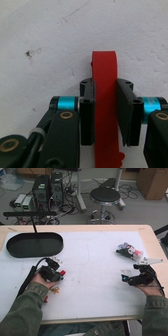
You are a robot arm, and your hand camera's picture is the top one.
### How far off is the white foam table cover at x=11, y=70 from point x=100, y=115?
Roughly 7.9 centimetres

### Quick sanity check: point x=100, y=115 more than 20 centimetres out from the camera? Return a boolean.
False

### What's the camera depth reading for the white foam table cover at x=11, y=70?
Roughly 12.0 centimetres

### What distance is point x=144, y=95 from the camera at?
Roughly 11.2 centimetres

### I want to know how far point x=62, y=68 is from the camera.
Roughly 11.9 centimetres

